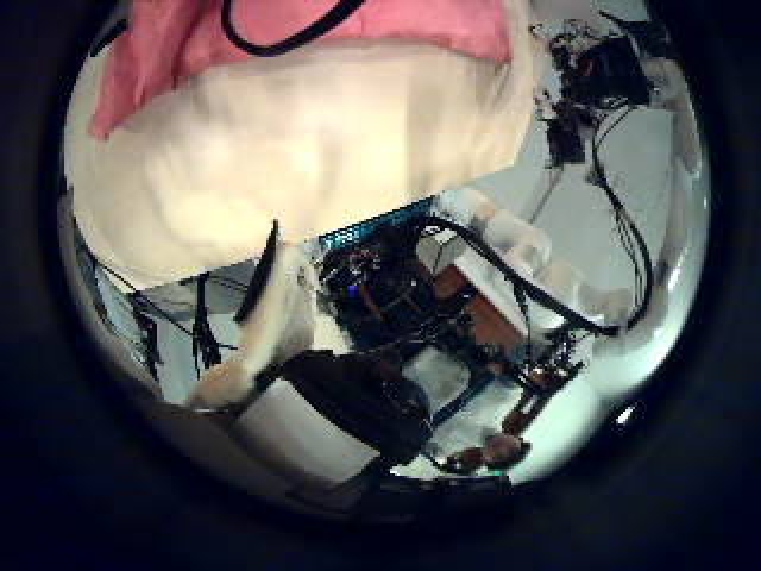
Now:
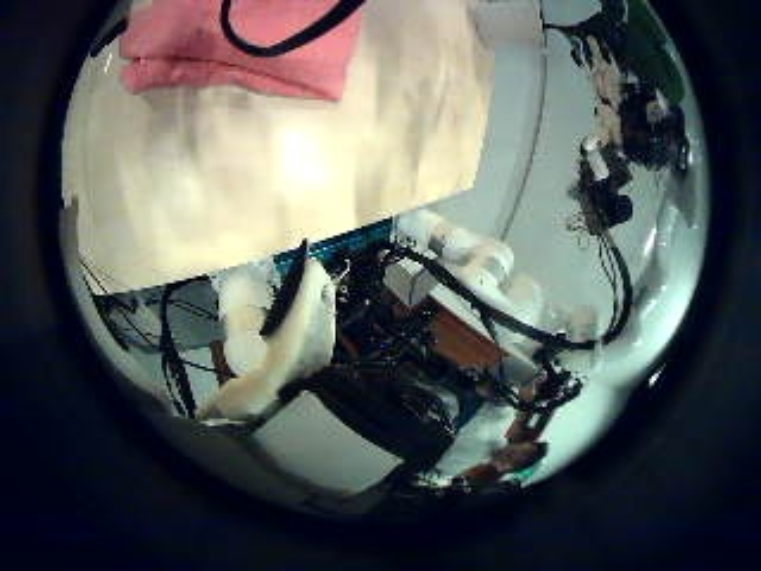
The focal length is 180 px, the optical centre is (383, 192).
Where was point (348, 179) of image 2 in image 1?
[399, 161]
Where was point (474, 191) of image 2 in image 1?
[509, 167]
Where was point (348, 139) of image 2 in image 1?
[402, 118]
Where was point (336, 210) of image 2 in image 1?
[384, 192]
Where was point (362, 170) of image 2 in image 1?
[413, 150]
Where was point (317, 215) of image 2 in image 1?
[366, 197]
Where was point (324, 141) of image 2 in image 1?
[378, 121]
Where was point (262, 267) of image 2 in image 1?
[307, 247]
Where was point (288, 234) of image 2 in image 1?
[337, 217]
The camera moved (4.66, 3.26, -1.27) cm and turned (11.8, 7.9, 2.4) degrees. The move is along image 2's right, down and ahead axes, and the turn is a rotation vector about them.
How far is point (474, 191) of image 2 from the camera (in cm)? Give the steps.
In image 1: (509, 167)
Lens distortion: too large to triangulate
Depth ≈ 115.3 cm
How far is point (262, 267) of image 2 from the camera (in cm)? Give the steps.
In image 1: (307, 247)
Lens distortion: too large to triangulate
Depth ≈ 28.2 cm
